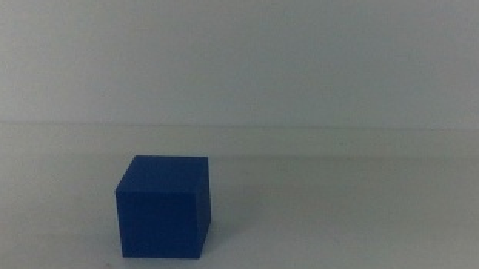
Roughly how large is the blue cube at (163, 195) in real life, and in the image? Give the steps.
Real size ~ 6.8 cm
Opposite edges: (163, 157), (163, 257)
Size in pixels = 257 - 157 = 100 px
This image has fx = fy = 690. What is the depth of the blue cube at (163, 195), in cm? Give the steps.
Depth = focal length * real size / size in pixels = 690 * 6.8 / 100 = 46.9 cm
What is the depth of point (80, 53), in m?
0.63
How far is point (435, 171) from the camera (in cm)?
58.5
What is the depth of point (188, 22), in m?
0.62
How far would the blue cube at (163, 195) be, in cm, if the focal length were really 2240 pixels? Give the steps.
Depth = focal length * real size / size in pixels = 2240 * 6.8 / 100 = 152.3 cm
